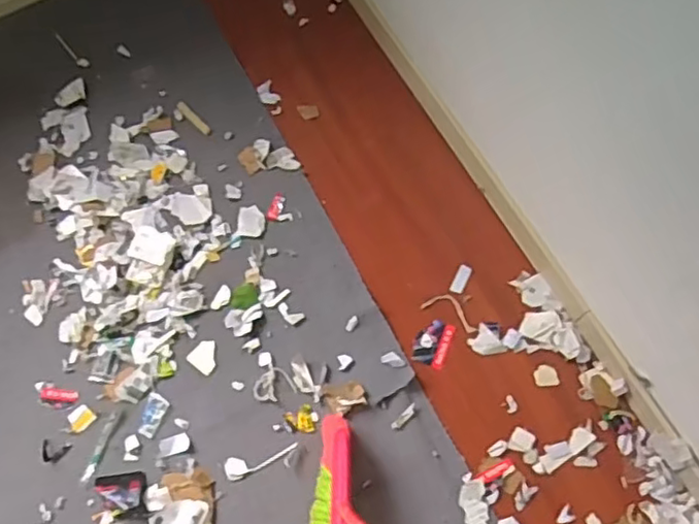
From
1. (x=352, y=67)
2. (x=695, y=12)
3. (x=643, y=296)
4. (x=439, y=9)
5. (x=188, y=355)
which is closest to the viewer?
(x=695, y=12)

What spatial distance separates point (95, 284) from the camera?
1.43 metres

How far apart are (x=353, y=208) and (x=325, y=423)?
0.47 m

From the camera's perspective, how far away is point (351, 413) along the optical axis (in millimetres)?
1328

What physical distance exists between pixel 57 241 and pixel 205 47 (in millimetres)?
581

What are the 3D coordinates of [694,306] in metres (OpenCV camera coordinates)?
(0.532, 0.069, 1.009)

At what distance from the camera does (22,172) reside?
150.9cm

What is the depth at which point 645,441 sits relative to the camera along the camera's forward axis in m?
1.29

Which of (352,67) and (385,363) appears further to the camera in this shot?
(352,67)

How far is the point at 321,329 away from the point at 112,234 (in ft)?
1.70

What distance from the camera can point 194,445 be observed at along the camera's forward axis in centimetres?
133.8

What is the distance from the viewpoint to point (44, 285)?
1444 millimetres

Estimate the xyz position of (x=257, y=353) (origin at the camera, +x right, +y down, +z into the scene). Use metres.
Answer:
(-0.196, 0.194, 1.392)

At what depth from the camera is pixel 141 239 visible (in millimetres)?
1463

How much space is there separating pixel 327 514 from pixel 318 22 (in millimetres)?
1145

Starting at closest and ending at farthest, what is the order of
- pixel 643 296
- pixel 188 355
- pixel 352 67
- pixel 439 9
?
1. pixel 643 296
2. pixel 439 9
3. pixel 188 355
4. pixel 352 67

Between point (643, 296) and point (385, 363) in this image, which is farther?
point (385, 363)

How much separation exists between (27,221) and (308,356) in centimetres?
71.3

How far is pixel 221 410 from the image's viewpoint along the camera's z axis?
4.453 ft

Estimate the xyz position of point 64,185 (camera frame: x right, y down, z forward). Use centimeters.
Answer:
(-65.9, -17.8, 151.2)

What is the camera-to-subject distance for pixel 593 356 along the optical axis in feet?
4.44

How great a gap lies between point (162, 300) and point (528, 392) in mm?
803

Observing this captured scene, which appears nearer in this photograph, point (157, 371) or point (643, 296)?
point (643, 296)
